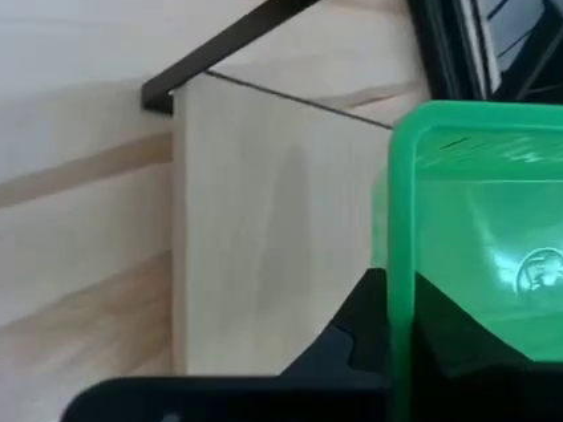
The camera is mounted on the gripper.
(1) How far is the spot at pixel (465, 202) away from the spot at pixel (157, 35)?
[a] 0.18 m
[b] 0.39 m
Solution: [a] 0.18 m
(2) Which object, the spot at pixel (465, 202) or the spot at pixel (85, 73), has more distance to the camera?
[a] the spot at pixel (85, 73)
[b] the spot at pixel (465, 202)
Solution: [a] the spot at pixel (85, 73)
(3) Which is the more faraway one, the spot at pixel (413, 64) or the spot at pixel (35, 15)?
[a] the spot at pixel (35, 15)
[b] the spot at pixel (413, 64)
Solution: [b] the spot at pixel (413, 64)
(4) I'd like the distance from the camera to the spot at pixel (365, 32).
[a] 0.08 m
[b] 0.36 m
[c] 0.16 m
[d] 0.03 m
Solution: [b] 0.36 m
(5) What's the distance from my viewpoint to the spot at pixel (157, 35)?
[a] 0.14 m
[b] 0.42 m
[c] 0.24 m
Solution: [c] 0.24 m
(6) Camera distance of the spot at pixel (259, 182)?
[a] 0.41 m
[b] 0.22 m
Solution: [b] 0.22 m
